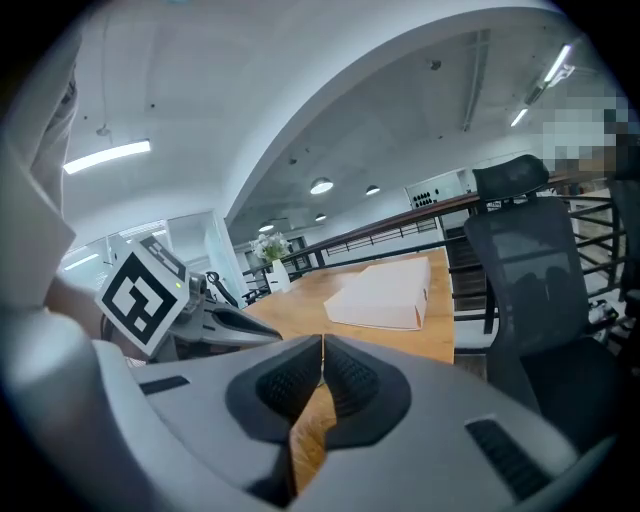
### Point (273, 128) is how far from the camera? Report lengths in centimeters. A rough figure will do.
Approx. 120 centimeters.

### Tell me how far into the scene point (249, 182) sits, measured from the camera. Report lengths in centimeters. A rough figure will do.
Approx. 184 centimeters.

### Please report the distance between the lens and point (347, 322). Report lengths in centimeters. A rough figure will do.
Approx. 37 centimeters.

### please estimate depth for point (370, 137)
Report lengths in centimeters. A rough figure will do.
Approx. 324 centimeters.

